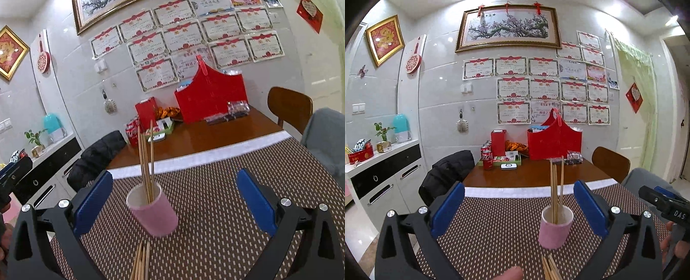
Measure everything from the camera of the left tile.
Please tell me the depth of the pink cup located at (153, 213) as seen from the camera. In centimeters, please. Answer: 27.5 centimeters
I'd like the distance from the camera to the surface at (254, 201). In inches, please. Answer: 3.2 inches
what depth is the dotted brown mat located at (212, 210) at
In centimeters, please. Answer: 33.0 centimeters
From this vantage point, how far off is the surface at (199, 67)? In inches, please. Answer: 30.4 inches
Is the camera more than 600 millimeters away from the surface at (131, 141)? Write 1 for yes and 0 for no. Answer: 1
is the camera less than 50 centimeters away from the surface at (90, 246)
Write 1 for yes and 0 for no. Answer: 1
